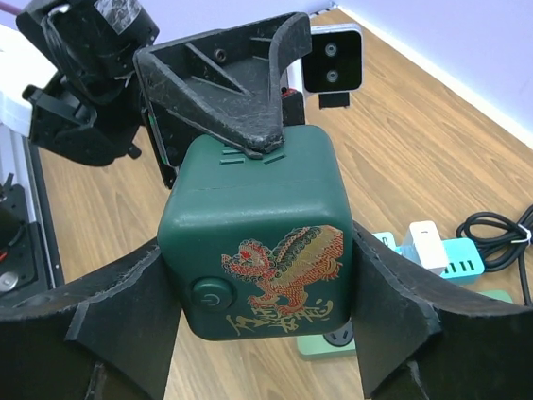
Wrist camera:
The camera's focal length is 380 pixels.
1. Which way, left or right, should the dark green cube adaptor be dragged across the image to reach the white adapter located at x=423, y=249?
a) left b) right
b)
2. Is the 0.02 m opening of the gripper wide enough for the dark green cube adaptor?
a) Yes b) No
b)
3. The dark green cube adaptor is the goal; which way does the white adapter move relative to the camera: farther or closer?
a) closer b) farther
a)
